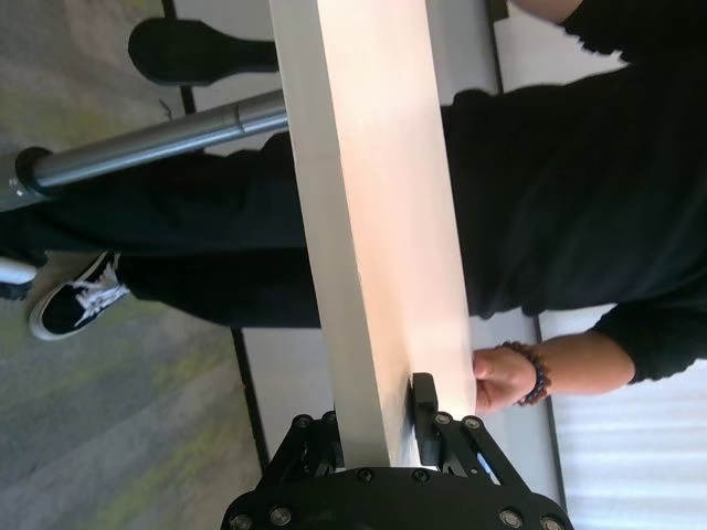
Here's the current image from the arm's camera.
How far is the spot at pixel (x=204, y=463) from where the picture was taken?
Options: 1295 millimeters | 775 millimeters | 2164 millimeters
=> 1295 millimeters
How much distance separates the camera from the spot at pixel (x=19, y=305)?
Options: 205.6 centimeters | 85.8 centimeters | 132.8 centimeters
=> 85.8 centimeters
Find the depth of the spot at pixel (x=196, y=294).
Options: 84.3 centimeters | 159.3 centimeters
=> 84.3 centimeters
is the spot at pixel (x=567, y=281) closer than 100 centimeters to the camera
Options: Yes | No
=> Yes
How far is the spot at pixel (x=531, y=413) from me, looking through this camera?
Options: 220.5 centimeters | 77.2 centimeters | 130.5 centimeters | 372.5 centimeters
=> 130.5 centimeters
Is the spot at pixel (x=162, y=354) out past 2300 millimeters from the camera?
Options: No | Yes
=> No
